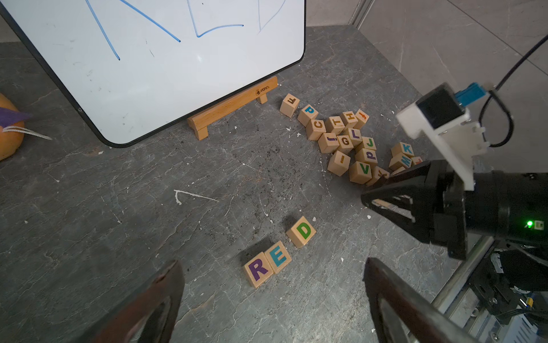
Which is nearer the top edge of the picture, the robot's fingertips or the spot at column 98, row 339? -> the robot's fingertips
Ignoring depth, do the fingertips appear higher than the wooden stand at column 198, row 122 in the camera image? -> no
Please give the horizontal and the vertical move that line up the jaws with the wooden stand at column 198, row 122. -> left: 5 inches, up: 0 inches
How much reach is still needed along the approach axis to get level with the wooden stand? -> about 9 inches
